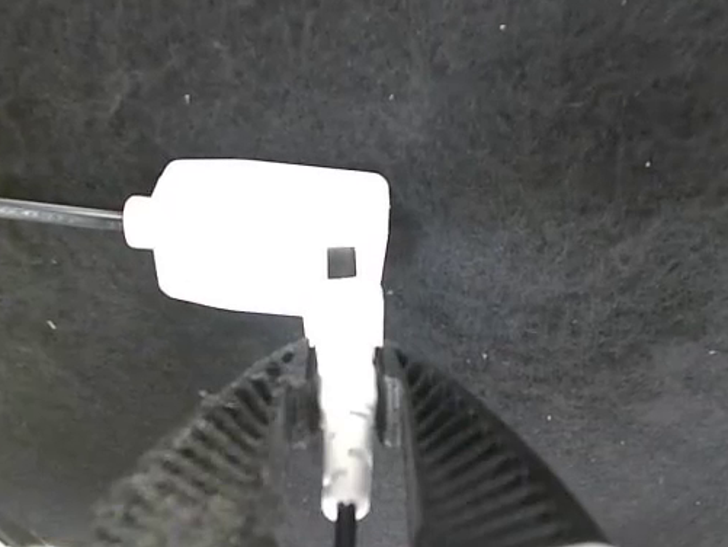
(1) Guess how far point (26, 371) is from the lens. No need to be exact.
Solution: 190 mm
(2) Tell me the distance from the viewpoint to point (144, 255). No need to be exact.
Solution: 162 mm
(3) Compare point (522, 248) with point (632, 495): which one is closer to the camera?
Solution: point (522, 248)
(4) Estimate the depth separation of point (528, 387) relative to point (441, 533). No need to be exact.
Solution: 104 mm
(5) I'm wondering how far point (528, 387) is from point (26, 371). No need to be exact.
Solution: 142 mm
(6) Say the depth of point (593, 360). No need to be exact.
Solution: 180 mm
(7) How far apart, point to point, are point (593, 360) and point (632, 495)? No need to be exact.
Solution: 71 mm
